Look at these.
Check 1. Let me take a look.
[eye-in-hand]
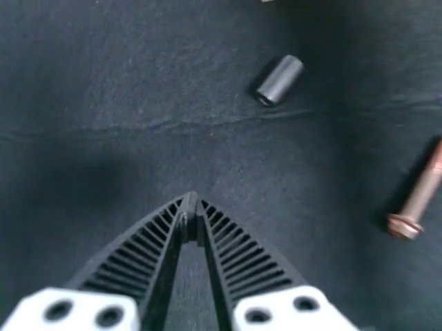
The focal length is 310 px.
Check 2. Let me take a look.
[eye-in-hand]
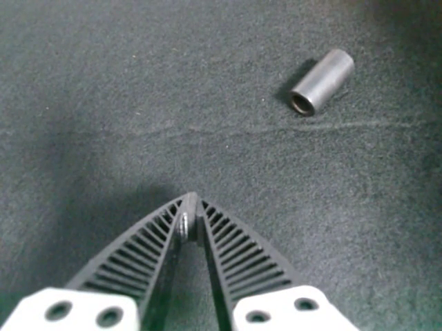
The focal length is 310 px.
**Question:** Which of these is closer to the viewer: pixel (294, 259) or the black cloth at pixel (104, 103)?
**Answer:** pixel (294, 259)

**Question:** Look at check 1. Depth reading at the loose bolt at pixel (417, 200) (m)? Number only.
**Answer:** 0.199

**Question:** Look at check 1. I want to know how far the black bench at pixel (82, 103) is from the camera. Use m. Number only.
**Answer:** 0.229

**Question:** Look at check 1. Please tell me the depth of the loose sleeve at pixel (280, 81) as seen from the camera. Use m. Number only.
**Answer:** 0.214

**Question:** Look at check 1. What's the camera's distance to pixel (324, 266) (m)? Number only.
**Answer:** 0.199

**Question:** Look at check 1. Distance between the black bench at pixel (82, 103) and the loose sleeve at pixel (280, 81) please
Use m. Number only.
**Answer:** 0.142

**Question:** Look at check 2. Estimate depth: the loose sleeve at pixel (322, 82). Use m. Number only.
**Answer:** 0.166

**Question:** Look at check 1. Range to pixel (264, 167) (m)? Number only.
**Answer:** 0.212

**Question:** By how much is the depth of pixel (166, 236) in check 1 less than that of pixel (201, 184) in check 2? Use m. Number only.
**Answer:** 0.059

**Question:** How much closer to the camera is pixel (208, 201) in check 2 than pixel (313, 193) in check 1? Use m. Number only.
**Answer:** 0.086

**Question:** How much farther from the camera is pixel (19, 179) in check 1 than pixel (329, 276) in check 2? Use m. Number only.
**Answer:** 0.081

